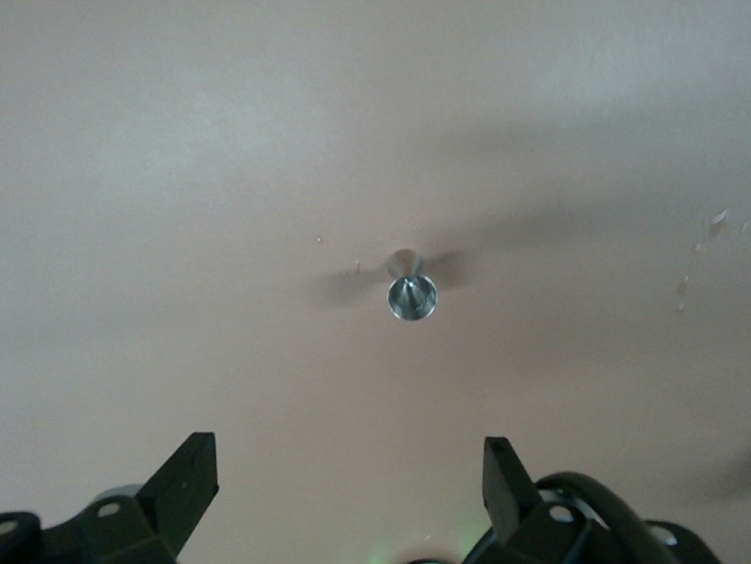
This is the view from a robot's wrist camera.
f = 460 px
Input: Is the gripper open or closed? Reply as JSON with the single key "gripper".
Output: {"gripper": "open"}
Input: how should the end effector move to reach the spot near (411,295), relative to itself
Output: right 4.1cm, up 2.9cm, forward 28.8cm
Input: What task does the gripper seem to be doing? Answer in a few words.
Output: Approaching a small shiny metal object
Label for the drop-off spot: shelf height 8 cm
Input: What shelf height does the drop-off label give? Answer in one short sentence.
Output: The label gives a shelf height of 8 cm.
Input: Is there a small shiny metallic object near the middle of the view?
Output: Yes, there is.
